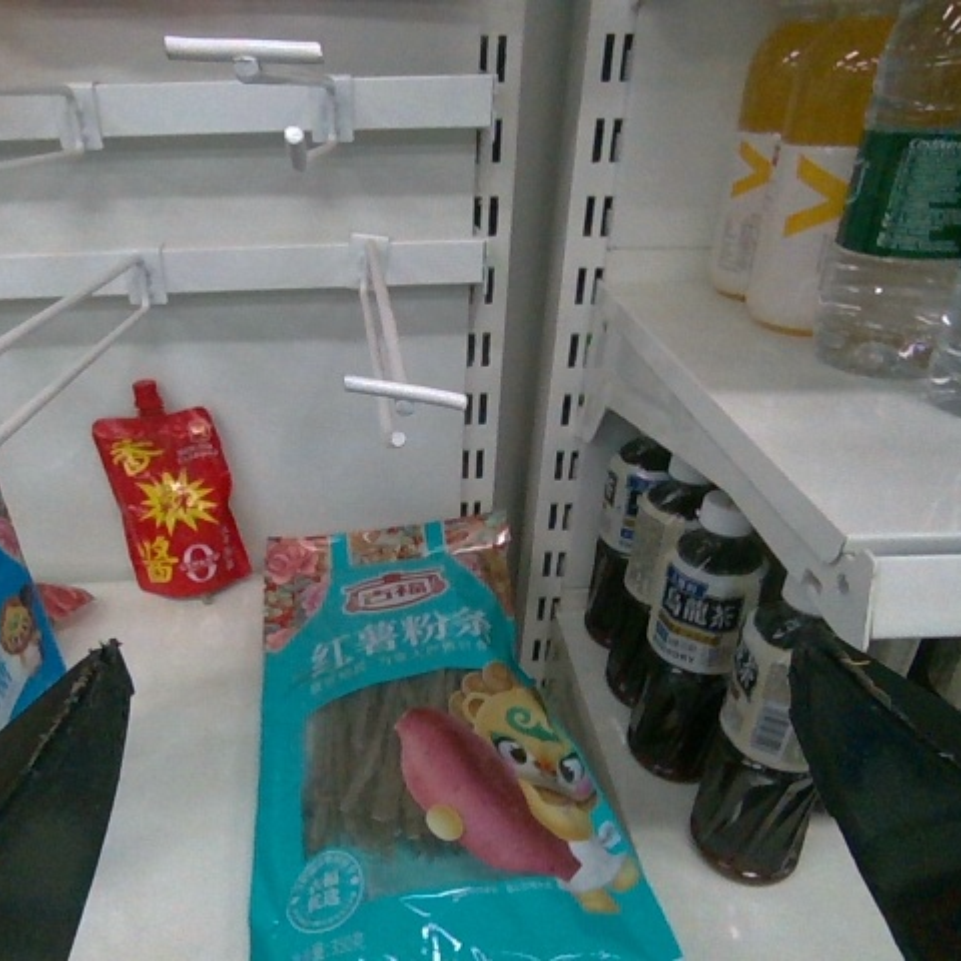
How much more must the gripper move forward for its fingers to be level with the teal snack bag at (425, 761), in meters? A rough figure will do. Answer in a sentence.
Moving straight along its axis, the tool tip reaches the level of the teal snack bag at (425, 761) after 0.23 m.

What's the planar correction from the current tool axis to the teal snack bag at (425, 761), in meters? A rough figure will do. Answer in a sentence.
Aligning the claw with the teal snack bag at (425, 761) in the tool frame takes 0.02 m right and 0.28 m down.

